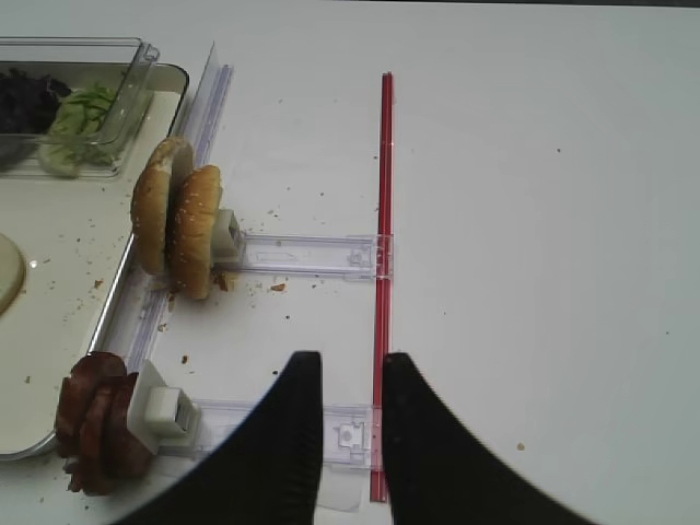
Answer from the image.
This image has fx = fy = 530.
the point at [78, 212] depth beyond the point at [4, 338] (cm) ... 6.6
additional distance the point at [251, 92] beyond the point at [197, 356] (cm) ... 16.5
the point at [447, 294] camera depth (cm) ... 39.1
